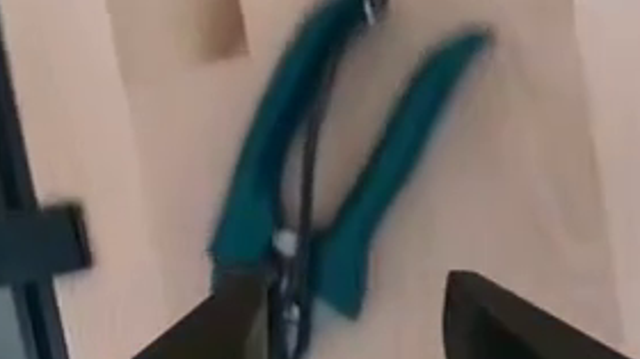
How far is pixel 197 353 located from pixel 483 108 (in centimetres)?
14.8

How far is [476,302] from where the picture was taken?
92mm

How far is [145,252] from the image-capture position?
24.8 centimetres

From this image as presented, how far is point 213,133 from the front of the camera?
0.767ft

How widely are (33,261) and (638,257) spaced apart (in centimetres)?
19.4

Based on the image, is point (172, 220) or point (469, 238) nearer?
point (469, 238)

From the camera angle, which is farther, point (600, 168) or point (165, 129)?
point (165, 129)

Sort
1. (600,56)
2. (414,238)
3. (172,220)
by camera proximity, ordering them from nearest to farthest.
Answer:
(600,56)
(414,238)
(172,220)

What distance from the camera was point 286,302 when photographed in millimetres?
222

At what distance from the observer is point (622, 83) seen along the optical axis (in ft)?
0.643

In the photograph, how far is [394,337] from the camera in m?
0.224

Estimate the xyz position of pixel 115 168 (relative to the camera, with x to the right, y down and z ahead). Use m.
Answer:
(-0.070, -0.004, 0.247)

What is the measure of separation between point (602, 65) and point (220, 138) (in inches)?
4.44

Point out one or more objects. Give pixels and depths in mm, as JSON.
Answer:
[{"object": "shears", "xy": [394, 158], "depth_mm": 201}]

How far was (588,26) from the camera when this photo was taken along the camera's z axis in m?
0.196

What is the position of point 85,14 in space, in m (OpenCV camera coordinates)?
(-0.079, -0.055, 0.243)

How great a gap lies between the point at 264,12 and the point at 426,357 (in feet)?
0.375

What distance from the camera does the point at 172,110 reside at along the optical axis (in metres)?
0.238
